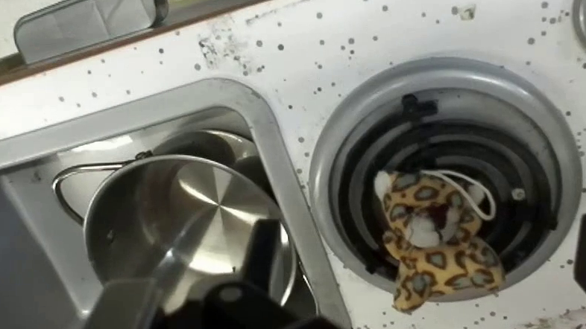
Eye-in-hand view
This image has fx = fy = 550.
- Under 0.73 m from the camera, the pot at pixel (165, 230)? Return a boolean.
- true
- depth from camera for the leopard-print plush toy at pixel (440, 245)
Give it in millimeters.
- 239 mm
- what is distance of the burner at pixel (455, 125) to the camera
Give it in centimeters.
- 24.5 cm
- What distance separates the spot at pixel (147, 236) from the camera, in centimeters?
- 37.9 cm
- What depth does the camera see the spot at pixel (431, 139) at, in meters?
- 0.251 m
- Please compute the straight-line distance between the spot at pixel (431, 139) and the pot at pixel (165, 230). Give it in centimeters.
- 20.8 cm
